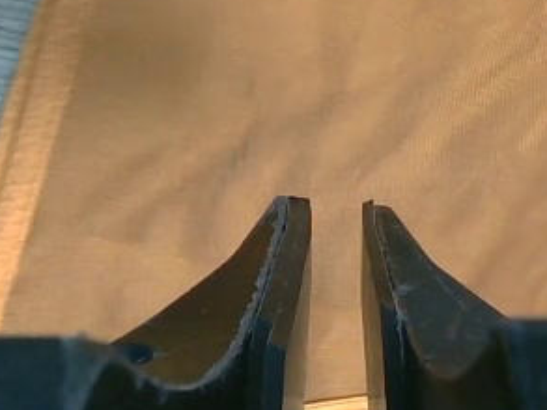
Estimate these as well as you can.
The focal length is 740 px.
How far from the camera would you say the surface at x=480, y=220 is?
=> Depth: 25.4 cm.
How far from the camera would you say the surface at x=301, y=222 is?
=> Depth: 13.0 cm.
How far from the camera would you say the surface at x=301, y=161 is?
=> Depth: 20.3 cm.
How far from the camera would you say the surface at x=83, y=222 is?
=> Depth: 18.3 cm.
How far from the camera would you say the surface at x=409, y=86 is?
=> Depth: 20.6 cm.
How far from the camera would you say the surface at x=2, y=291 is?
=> Depth: 18.3 cm.
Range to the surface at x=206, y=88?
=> It's about 17.8 cm away.
